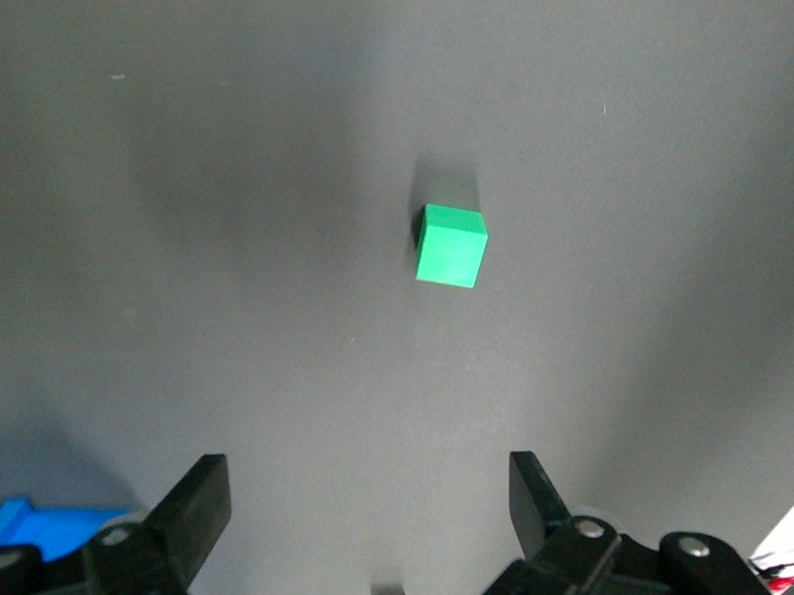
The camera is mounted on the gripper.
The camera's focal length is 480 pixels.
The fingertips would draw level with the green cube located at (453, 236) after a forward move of 4.3 inches.
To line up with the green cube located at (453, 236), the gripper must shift right.
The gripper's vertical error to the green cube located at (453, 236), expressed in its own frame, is 3.5 inches up.
